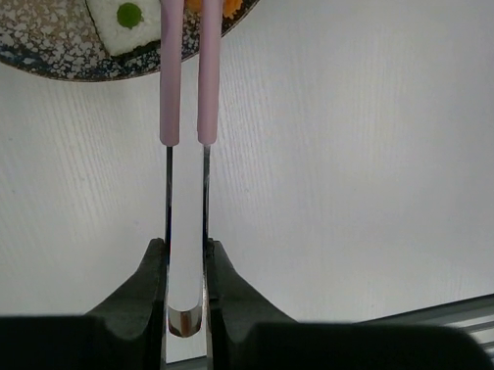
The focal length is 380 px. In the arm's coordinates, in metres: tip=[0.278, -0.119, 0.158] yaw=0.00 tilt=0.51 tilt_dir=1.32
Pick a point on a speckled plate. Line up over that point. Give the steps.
Speckled plate: pixel (20, 13)
Where the gripper would land: (167, 151)
Offset right in the picture ≈ -0.089 m
Offset up in the picture ≈ 0.091 m
Picture right, in the arm's axes = (cos(yaw), sin(yaw)) = (cos(0.00), sin(0.00)) = (1.000, 0.000)
Picture up, in the arm's axes = (-sin(yaw), cos(yaw)) = (0.000, 1.000)
Move = offset right × picture right + offset up × picture up = -0.089 × (1.000, 0.000) + 0.091 × (0.000, 1.000) = (-0.089, 0.091) m
Target = tip + move = (0.278, -0.119) + (-0.089, 0.091) = (0.189, -0.028) m
Length of the move = √((-0.089)² + 0.091²) = 0.127 m
Lined up before the move (within 0.02 m)? 0.127 ≥ 0.02, so no
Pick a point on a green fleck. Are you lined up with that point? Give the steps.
Green fleck: pixel (128, 15)
Where the gripper would land: (167, 151)
Offset right in the picture ≈ -0.023 m
Offset up in the picture ≈ 0.089 m
Picture right, in the arm's axes = (cos(yaw), sin(yaw)) = (cos(0.00), sin(0.00)) = (1.000, 0.000)
Picture up, in the arm's axes = (-sin(yaw), cos(yaw)) = (0.000, 1.000)
Move = offset right × picture right + offset up × picture up = -0.023 × (1.000, 0.000) + 0.089 × (0.000, 1.000) = (-0.023, 0.089) m
Target = tip + move = (0.278, -0.119) + (-0.023, 0.089) = (0.255, -0.030) m
Length of the move = √((-0.023)² + 0.089²) = 0.092 m
Lined up (within 0.02 m)? 0.092 ≥ 0.02, so no
